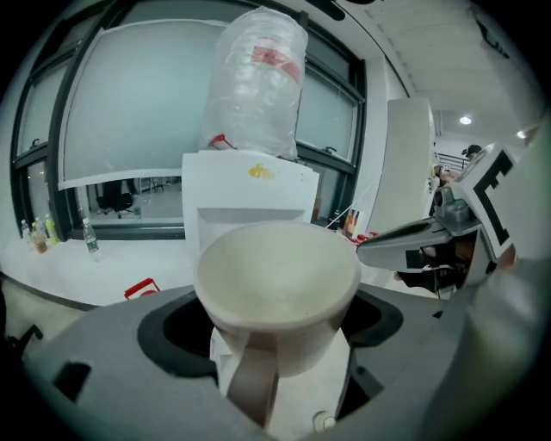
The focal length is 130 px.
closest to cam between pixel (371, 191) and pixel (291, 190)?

Pixel (291, 190)

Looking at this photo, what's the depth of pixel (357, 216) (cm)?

About 103 centimeters

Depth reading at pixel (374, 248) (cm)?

About 12 centimeters

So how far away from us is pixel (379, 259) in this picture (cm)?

About 12 centimeters

